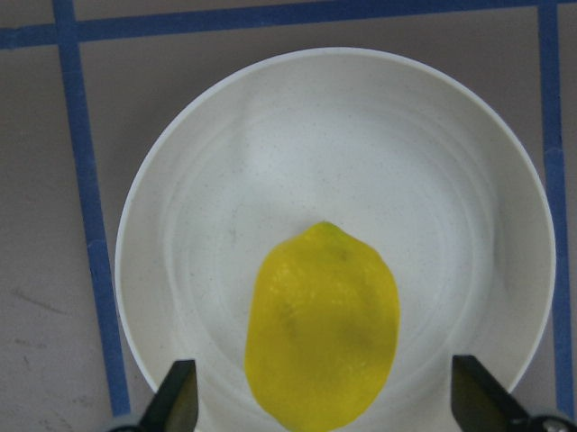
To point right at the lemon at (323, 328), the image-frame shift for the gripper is up.
